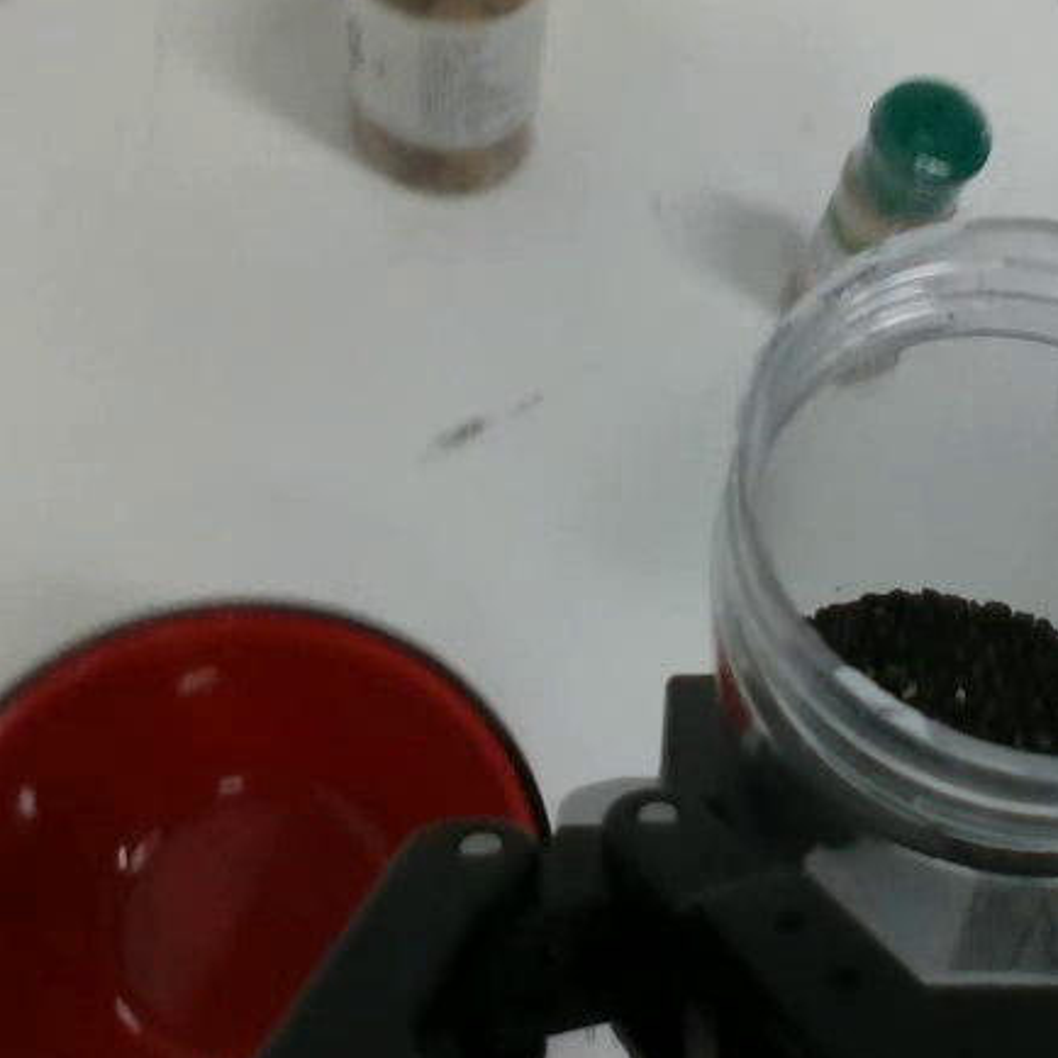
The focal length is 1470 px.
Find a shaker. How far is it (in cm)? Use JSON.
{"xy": [908, 162], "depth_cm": 42.9}
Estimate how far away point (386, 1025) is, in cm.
11.1
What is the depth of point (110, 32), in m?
0.512
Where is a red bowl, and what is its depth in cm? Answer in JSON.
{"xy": [191, 849], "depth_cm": 41.5}
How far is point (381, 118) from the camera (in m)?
0.479
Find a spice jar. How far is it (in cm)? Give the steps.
Pixel: (437, 88)
Edges: (352, 93), (537, 93)
Size in the image = 537 − 352 = 185 px
Real size ≈ 5.9 cm
Distance = focal length × real size / size in the image = 1470 × 5.9 / 185 = 46.9 cm
